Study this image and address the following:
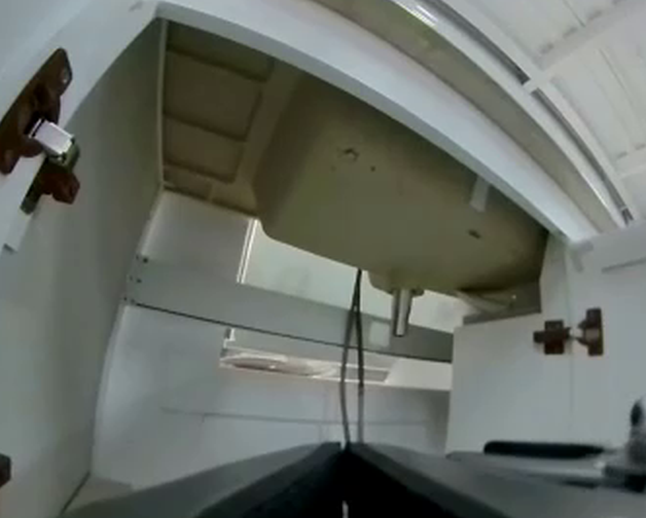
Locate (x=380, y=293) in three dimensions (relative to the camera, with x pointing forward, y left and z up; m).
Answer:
(0.686, -0.137, -0.080)

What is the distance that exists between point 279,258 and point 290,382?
27.2 cm

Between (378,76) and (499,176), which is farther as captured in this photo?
(499,176)

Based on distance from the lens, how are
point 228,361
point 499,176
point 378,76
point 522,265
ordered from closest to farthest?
point 378,76 → point 499,176 → point 522,265 → point 228,361

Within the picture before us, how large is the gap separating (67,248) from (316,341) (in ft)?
1.519

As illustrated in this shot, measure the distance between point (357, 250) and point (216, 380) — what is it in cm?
36.1

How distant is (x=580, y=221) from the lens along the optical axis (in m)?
0.391

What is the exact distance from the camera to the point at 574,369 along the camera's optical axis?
299 millimetres

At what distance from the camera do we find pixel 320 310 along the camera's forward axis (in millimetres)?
603

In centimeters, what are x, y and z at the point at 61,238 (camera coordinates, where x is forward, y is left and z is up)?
(20.0, 21.7, 2.3)

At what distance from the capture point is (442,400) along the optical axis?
0.714 meters

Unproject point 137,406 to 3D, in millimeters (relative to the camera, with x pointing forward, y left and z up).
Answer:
(442, 342, -258)

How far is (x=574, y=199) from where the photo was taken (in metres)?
0.387

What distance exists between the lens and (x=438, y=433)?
682mm

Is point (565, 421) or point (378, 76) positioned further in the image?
point (565, 421)

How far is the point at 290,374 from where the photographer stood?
0.582 metres

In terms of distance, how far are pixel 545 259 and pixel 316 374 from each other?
0.530m

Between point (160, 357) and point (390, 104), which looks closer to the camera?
point (390, 104)

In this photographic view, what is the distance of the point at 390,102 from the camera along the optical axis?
229 mm

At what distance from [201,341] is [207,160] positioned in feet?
1.079

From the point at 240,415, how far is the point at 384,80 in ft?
1.902

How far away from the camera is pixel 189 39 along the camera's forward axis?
10.84 inches

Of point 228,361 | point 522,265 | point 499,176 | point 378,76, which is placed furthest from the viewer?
point 228,361
